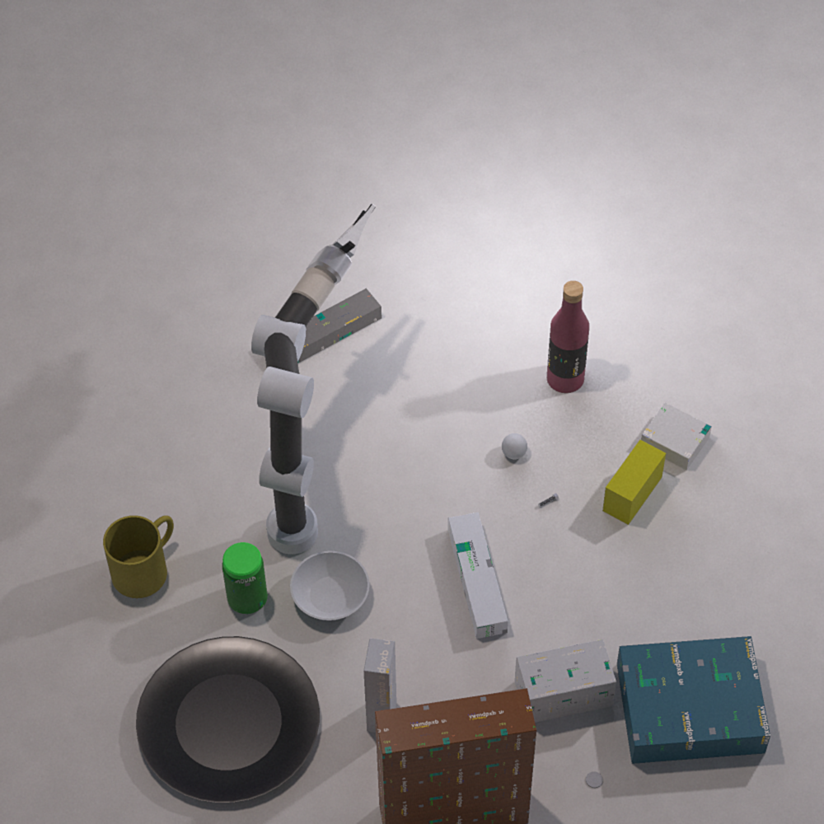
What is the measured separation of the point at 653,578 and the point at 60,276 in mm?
1093

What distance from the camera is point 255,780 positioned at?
3.03 metres

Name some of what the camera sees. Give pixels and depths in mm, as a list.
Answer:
- bottle (568,342): 3300 mm
- ball (514,446): 3313 mm

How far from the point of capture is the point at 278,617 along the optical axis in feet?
10.47

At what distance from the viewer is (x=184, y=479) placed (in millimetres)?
3327

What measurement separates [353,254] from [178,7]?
0.94m

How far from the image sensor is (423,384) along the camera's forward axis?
342.4 centimetres

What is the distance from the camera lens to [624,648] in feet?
10.15

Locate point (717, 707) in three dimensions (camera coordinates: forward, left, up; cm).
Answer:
(303.9, -42.7, -41.3)

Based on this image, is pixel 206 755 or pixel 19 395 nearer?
pixel 206 755

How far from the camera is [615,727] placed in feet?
10.12

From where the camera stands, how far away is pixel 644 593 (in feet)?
10.53

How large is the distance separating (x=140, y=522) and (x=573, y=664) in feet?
2.19

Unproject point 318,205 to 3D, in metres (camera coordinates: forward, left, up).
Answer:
(3.631, 0.156, 0.345)

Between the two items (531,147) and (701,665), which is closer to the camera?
(701,665)

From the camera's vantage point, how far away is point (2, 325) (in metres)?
3.50

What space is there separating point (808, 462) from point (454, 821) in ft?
2.70

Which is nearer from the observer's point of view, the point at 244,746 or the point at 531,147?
the point at 244,746
